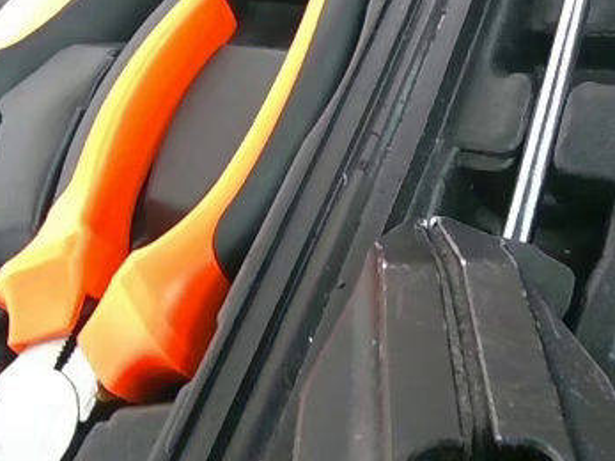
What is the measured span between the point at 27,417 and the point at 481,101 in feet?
0.29

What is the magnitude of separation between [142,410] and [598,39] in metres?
0.10

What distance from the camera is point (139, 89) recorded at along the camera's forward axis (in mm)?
136

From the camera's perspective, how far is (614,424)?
0.06 metres

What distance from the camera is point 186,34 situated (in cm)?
14.3

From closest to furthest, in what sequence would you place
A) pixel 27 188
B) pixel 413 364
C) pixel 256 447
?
1. pixel 413 364
2. pixel 256 447
3. pixel 27 188

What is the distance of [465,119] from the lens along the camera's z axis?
118 mm

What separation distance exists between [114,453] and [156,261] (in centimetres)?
2.9

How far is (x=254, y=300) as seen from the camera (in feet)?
0.35

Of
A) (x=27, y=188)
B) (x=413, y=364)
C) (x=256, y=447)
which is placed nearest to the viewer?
(x=413, y=364)

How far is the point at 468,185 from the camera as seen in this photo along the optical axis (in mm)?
117

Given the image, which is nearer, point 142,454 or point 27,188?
point 142,454

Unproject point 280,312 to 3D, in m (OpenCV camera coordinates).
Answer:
(-0.004, 0.012, 0.105)

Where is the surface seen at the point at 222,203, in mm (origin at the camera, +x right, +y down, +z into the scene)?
(-14, -5, 118)

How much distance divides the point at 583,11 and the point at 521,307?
0.08 meters

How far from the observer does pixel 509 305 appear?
0.07 metres

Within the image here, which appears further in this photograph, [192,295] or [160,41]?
[160,41]

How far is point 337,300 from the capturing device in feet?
0.34

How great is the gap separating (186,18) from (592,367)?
0.11 meters

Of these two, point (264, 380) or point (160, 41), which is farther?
point (160, 41)

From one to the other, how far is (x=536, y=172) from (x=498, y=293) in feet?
0.15

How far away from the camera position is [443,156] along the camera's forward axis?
0.379 ft

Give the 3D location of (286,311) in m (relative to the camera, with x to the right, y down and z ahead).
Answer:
(-0.003, 0.012, 0.105)
